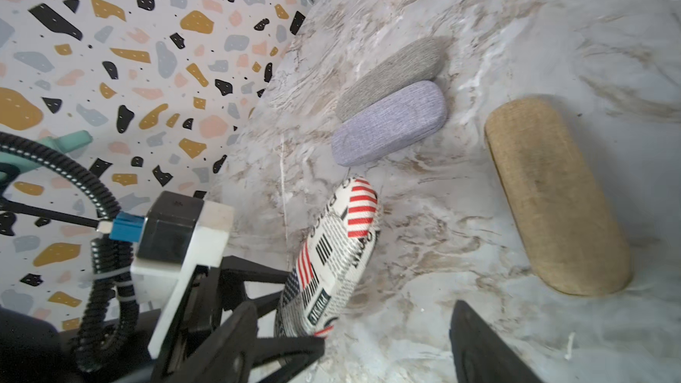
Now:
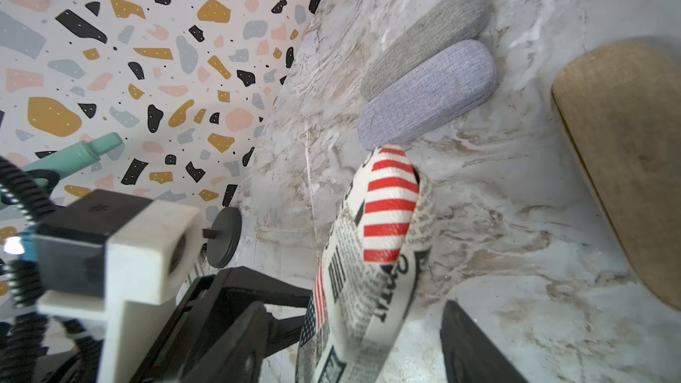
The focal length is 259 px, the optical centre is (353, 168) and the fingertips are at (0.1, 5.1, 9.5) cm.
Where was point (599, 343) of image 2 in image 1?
[509, 321]
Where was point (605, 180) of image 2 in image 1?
[515, 197]
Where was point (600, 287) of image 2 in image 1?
[511, 279]
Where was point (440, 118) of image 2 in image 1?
[402, 142]
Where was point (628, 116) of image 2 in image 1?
[530, 152]
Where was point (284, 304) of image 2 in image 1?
[267, 281]
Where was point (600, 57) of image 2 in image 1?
[516, 107]
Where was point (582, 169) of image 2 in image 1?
[502, 189]
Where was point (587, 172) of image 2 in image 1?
[505, 191]
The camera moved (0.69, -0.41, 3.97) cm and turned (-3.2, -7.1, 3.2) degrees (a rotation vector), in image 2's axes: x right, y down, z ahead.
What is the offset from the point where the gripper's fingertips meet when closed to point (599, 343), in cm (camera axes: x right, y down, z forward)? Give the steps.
Match in image 1: (509, 321)
Lens distortion: small
With the camera's turn undone = (509, 321) rotated by (3.2, 7.1, -3.2) degrees = (559, 304)
Shift in x = 559 - 599 = -40 px
Pixels from centre = 559 - 353 = 206 px
Depth = (focal length * move right - pixels from centre * move ahead) / shift = (259 * 0.69 - 206 * 3.97) / (-40) = (178.71 - 817.82) / (-40) = -639.11 / (-40) = 16.0 cm
Right of the camera: about 15.3 cm
Down from the camera: about 10.1 cm
From the fingertips = (right, down, depth) - fingertips = (15.3, 10.1, 16.0) - (0.1, 5.1, 9.5) = (15.2, 5.0, 6.5) cm
Between the fingers? no
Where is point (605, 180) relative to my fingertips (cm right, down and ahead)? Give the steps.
Match in image 1: (515, 197)
Lens distortion: small
With the camera's turn undone = (515, 197) rotated by (3.2, 7.1, -3.2) degrees = (564, 174)
Shift in x = 564 - 605 = -41 px
Pixels from centre = 564 - 353 = 211 px
Depth = (focal length * move right - pixels from centre * move ahead) / shift = (259 * 0.69 - 211 * 3.97) / (-41) = (178.71 - 837.67) / (-41) = -658.96 / (-41) = 16.1 cm
Right of the camera = (x - centre x) * depth / focal length = (605 - 353) * 16.1 / 259 = 15.7 cm
Down from the camera = (y - centre y) * depth / focal length = (180 - 168) * 16.1 / 259 = 0.7 cm
From the fingertips = (right, down, depth) - fingertips = (15.7, 0.7, 16.1) - (0.1, 5.1, 9.5) = (15.6, -4.4, 6.6) cm
Between the fingers? no
